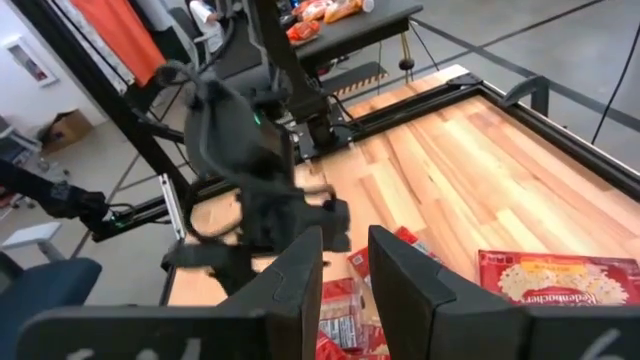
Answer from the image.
I want to know how far point (76,120) is from the camera. [cm] Number only. -> 430.9
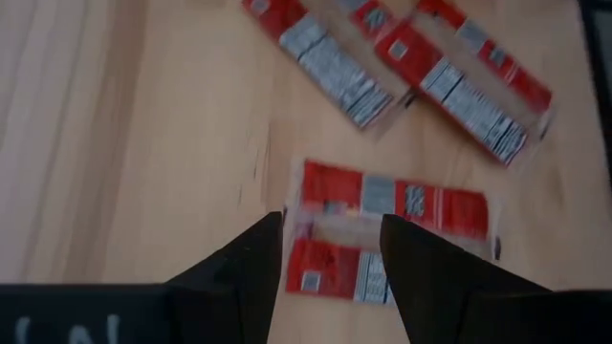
I want to know how far point (199,149) is from the camera. [cm] Number only. -> 24.6
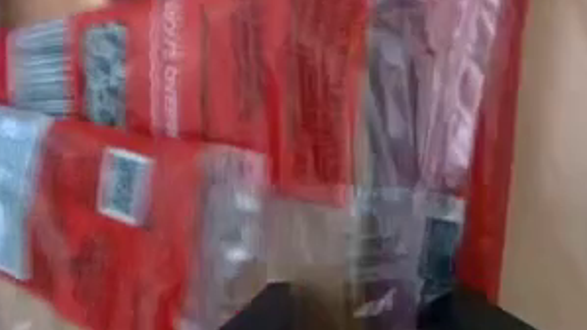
I want to know how far point (452,246) is from the camera. [cm] Number only. -> 9.8
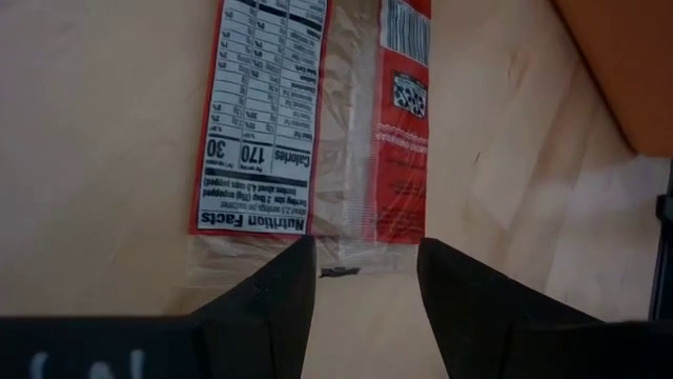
I want to know how far point (49,183) is from the camera. [cm] Number only. -> 9.7
